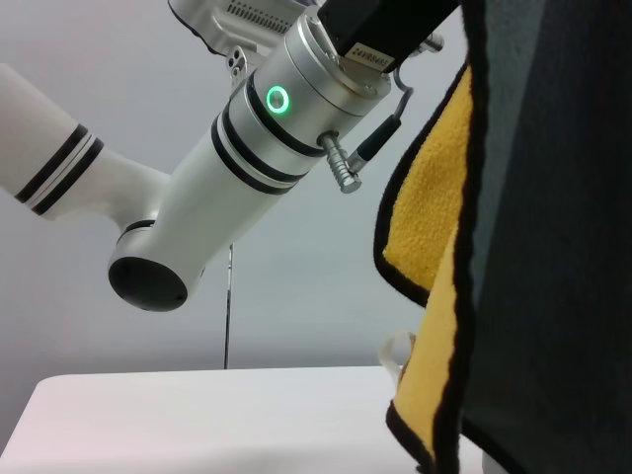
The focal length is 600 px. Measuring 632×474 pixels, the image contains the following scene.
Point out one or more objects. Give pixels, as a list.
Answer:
- towel [434, 227]

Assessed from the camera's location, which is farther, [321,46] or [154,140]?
[154,140]

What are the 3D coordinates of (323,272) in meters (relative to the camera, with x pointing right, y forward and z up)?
(0.001, 0.790, -0.045)

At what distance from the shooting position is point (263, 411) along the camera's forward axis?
62.9 centimetres

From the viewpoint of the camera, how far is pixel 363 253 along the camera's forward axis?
2.628 ft

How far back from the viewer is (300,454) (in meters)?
0.542

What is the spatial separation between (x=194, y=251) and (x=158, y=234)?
0.025 m

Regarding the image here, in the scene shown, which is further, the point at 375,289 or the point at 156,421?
the point at 375,289

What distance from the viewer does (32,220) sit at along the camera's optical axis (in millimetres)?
687

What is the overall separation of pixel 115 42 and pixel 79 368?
38.3 cm

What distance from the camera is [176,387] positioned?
0.671 m

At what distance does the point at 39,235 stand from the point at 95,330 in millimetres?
128

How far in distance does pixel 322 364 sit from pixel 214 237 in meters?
0.471

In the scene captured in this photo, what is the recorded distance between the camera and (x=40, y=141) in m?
0.345

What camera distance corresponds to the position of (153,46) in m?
0.687

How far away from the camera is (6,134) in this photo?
0.335 metres

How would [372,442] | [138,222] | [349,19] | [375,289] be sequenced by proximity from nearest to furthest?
1. [349,19]
2. [138,222]
3. [372,442]
4. [375,289]

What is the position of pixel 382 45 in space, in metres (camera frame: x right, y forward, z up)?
(0.027, 0.274, 0.088)
